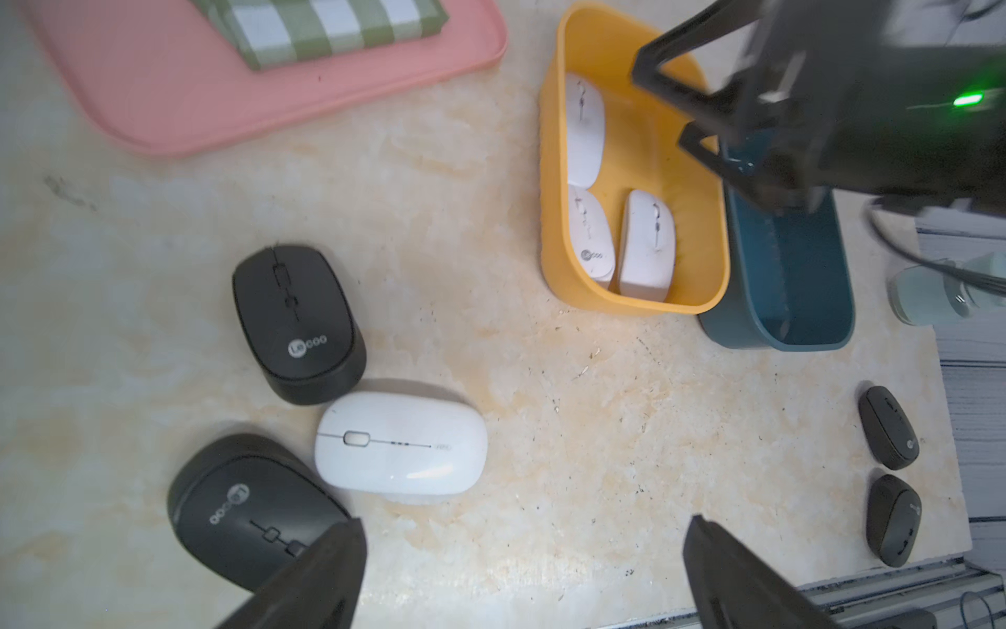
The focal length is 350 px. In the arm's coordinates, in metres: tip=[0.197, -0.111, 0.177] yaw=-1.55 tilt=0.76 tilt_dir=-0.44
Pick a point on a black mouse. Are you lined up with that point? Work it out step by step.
Black mouse: at (302, 331)
Going straight down, the gripper lands at: (426, 458)
Offset right in the picture: about -0.077 m
Offset up in the picture: about 0.072 m
Picture right, in the arm's axes = (cos(yaw), sin(yaw)) = (cos(-1.55), sin(-1.55)) = (0.021, -1.000)
Picture up, in the arm's axes = (-sin(yaw), cos(yaw)) = (1.000, 0.021)
Move = offset right * picture right + offset up * picture up = -0.077 * (0.021, -1.000) + 0.072 * (1.000, 0.021) = (0.070, 0.079) m
Target = tip + move = (0.197, -0.111) + (0.070, 0.079) = (0.267, -0.032) m
Distance to move = sqrt(0.070^2 + 0.079^2) = 0.106 m
Lined up (within 0.02 m)? 0.106 >= 0.02, so no
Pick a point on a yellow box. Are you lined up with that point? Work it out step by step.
Yellow box: at (599, 38)
Going straight down, the gripper lands at: (426, 458)
Offset right in the picture: about 0.130 m
Offset up in the picture: about 0.324 m
Picture right, in the arm's axes = (cos(yaw), sin(yaw)) = (cos(-1.55), sin(-1.55)) = (0.021, -1.000)
Picture up, in the arm's axes = (-sin(yaw), cos(yaw)) = (1.000, 0.021)
Move = offset right * picture right + offset up * picture up = 0.130 * (0.021, -1.000) + 0.324 * (1.000, 0.021) = (0.327, -0.123) m
Target = tip + move = (0.197, -0.111) + (0.327, -0.123) = (0.524, -0.234) m
Distance to move = sqrt(0.327^2 + (-0.123)^2) = 0.349 m
Lined up (within 0.02 m)? 0.349 >= 0.02, so no
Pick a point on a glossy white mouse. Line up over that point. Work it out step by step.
Glossy white mouse: at (647, 237)
Going straight down, the gripper lands at: (426, 458)
Offset right in the picture: about 0.183 m
Offset up in the picture: about 0.166 m
Picture right, in the arm's axes = (cos(yaw), sin(yaw)) = (cos(-1.55), sin(-1.55)) = (0.021, -1.000)
Picture up, in the arm's axes = (-sin(yaw), cos(yaw)) = (1.000, 0.021)
Move = offset right * picture right + offset up * picture up = 0.183 * (0.021, -1.000) + 0.166 * (1.000, 0.021) = (0.170, -0.180) m
Target = tip + move = (0.197, -0.111) + (0.170, -0.180) = (0.367, -0.291) m
Distance to move = sqrt(0.170^2 + (-0.180)^2) = 0.248 m
Lined up already (within 0.02 m)? 0.248 >= 0.02, so no
